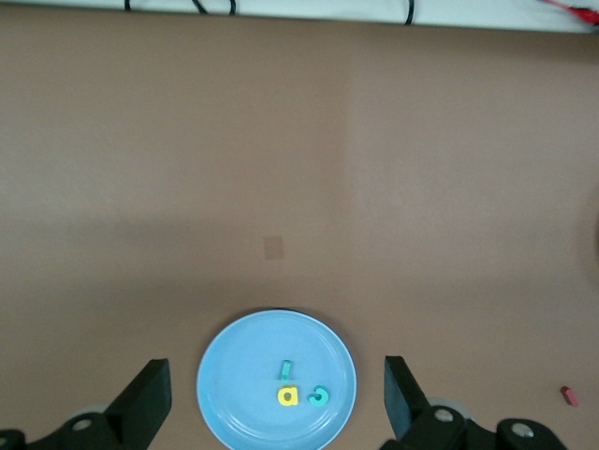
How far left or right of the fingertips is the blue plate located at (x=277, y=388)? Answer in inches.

0.9 inches to the left.

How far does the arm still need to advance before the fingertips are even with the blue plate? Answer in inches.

11.7 inches.

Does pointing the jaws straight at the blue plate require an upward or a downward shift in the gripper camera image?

Down.

